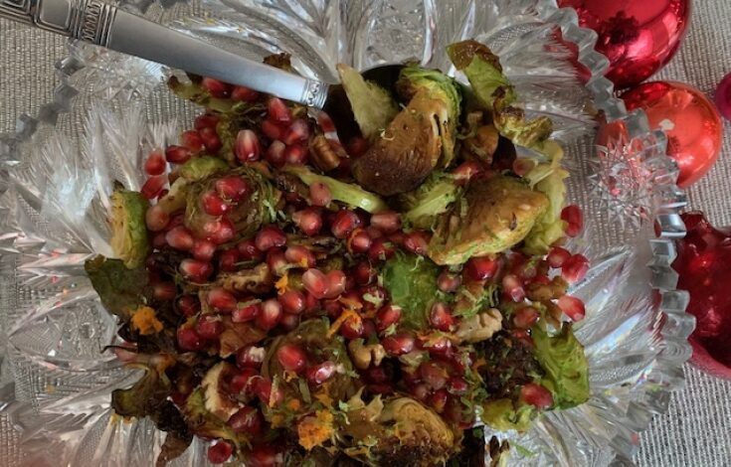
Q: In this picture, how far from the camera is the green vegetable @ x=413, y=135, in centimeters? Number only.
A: 37.5
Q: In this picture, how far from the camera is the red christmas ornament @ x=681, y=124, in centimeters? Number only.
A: 45.1
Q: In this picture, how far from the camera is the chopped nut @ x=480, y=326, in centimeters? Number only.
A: 37.7
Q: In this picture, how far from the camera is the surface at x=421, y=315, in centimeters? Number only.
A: 38.3
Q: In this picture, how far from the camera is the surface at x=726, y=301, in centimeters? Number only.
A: 43.4
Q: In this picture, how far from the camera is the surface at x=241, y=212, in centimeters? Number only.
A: 37.8
